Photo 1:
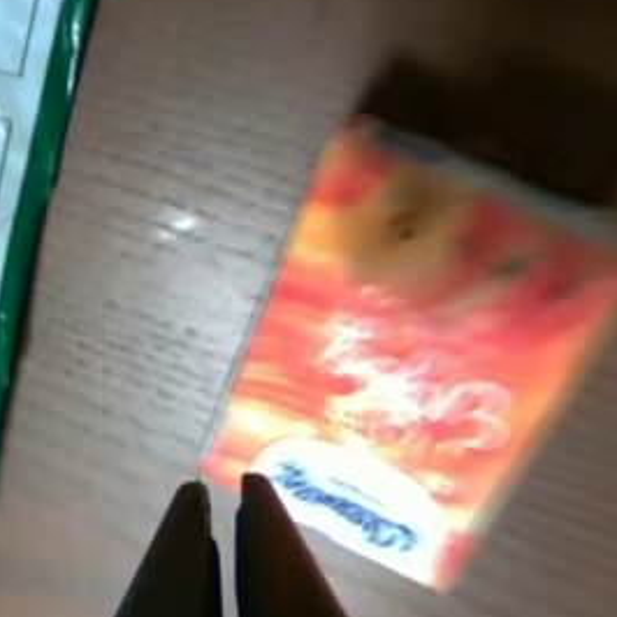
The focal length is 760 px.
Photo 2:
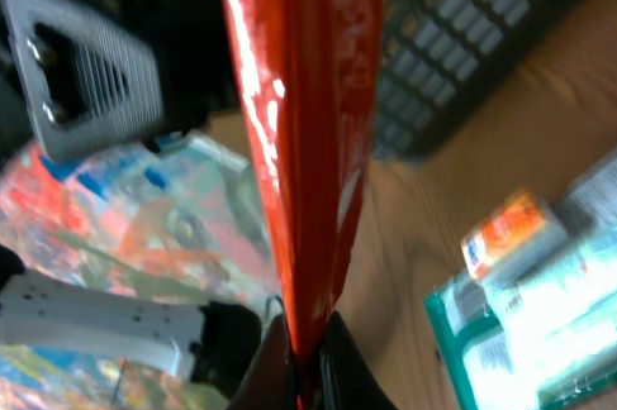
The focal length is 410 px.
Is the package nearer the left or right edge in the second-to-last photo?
right
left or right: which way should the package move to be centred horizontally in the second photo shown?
left
